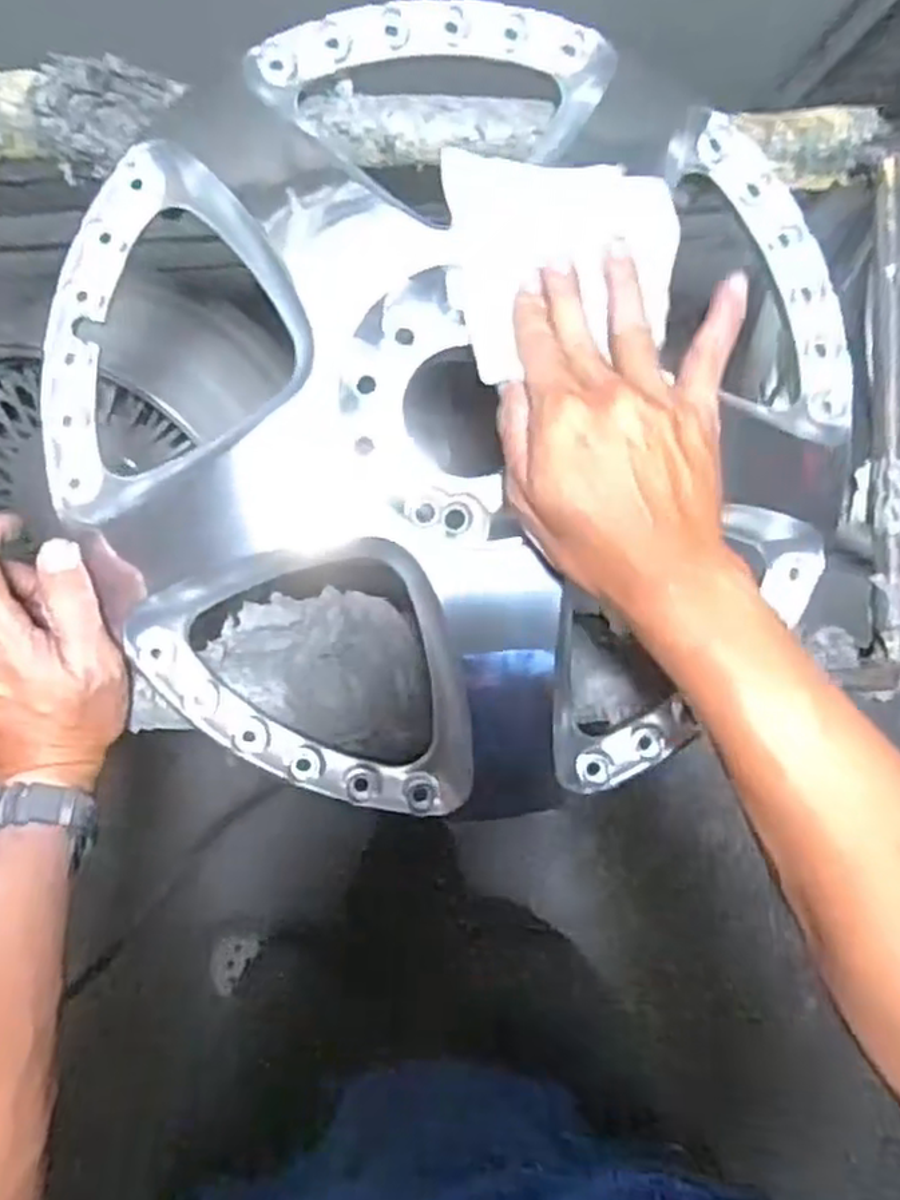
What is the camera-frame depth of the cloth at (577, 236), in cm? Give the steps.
Opposite edges: (452, 257), (676, 257)
True size across the line of sight ≈ 10.7 cm
Apparent size = 676 − 452 = 224 px
Focal length ≈ 890 px
Distance = focal length × true size / apparent size = 890 × 10.7 / 224 = 42.5 cm
